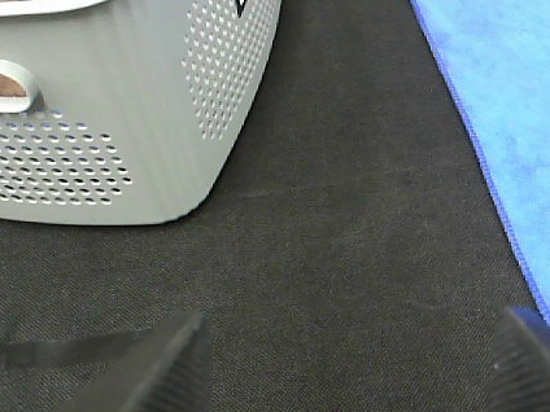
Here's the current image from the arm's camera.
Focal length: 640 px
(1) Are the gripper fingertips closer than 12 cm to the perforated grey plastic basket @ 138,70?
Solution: no
